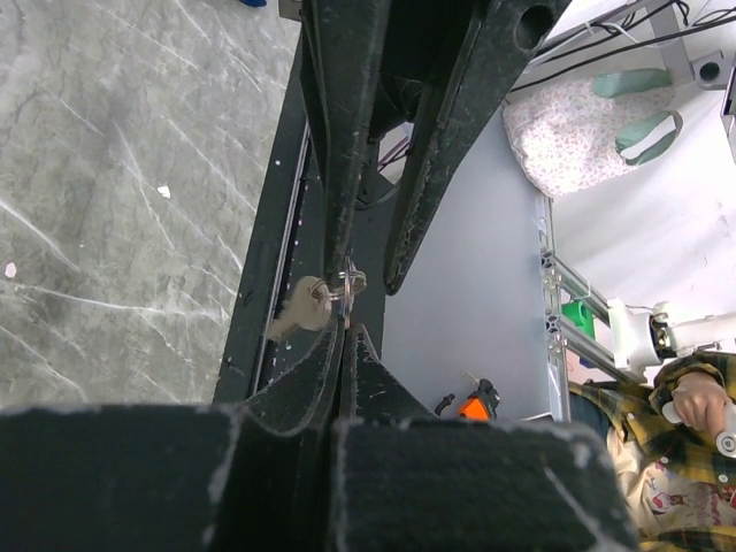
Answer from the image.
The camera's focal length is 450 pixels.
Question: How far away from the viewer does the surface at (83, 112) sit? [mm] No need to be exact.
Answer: Approx. 289 mm

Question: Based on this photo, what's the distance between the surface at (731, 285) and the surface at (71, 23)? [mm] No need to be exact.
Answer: Approx. 1934 mm

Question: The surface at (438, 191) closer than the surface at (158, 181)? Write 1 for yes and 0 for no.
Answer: 1

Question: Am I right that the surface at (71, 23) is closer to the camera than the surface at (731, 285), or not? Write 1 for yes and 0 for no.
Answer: 1

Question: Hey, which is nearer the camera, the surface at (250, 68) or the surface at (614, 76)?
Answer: The surface at (250, 68)

